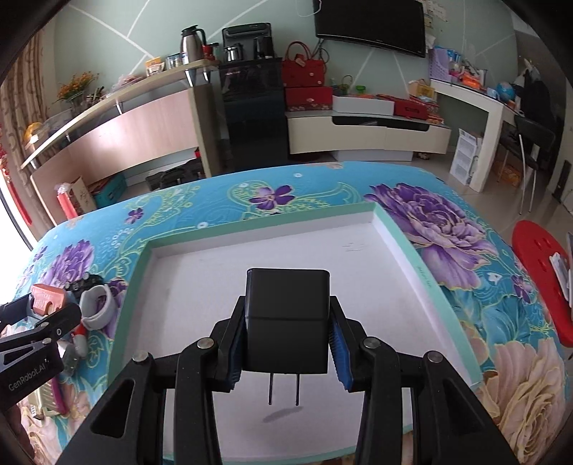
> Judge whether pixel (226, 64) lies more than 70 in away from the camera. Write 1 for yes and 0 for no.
0
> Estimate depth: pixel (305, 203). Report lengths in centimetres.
30.4 cm
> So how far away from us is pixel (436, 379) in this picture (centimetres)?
5.1 cm
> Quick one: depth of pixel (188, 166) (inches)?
43.9 in
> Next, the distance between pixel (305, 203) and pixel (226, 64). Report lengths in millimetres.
1015 mm
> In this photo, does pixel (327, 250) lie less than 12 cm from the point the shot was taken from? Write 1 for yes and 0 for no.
0
